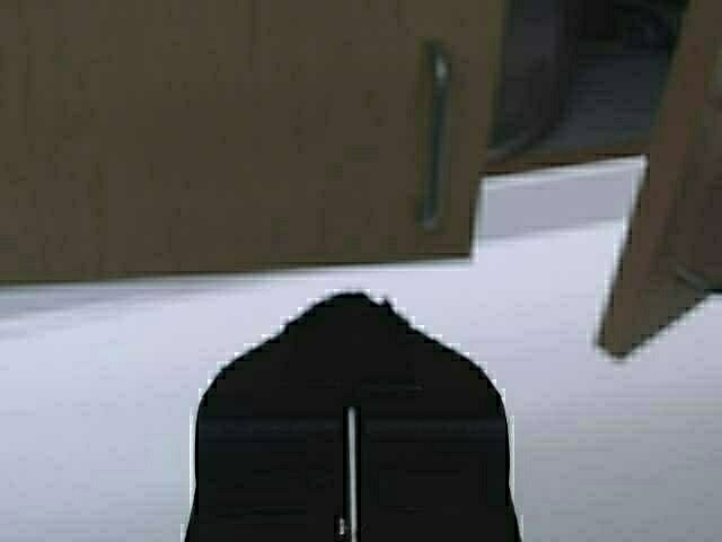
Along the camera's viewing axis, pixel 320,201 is 46 centimetres out.
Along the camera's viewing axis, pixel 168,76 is 41 centimetres out.
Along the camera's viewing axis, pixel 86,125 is 41 centimetres out.
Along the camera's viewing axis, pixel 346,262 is 49 centimetres out.
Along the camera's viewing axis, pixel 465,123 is 45 centimetres out.
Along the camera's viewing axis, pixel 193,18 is 39 centimetres out.
